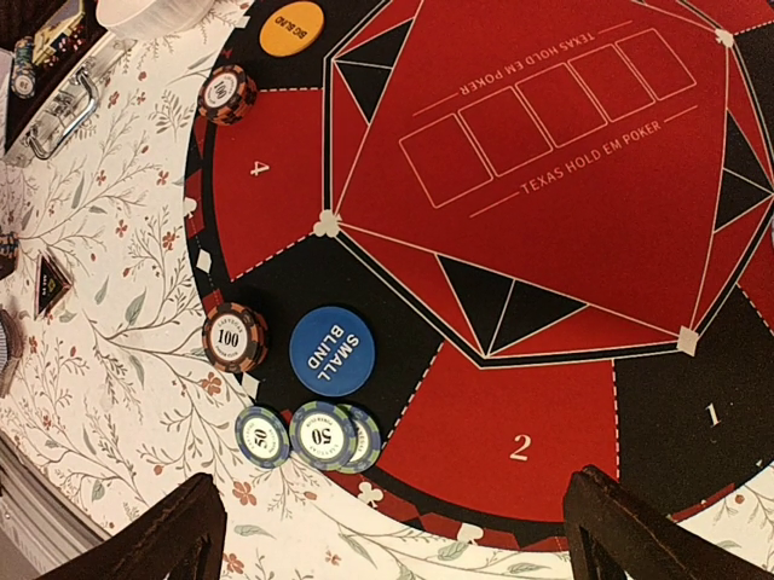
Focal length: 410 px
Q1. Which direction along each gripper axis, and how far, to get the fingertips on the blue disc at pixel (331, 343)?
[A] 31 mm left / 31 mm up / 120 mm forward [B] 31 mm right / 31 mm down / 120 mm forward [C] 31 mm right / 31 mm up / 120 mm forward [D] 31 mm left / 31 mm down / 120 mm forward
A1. [D] 31 mm left / 31 mm down / 120 mm forward

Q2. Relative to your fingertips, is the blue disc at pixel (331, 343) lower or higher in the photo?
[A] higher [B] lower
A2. [A] higher

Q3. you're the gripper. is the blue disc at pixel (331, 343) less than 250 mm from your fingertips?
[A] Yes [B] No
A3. [A] Yes

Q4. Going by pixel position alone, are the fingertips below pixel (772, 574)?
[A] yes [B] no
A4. [B] no

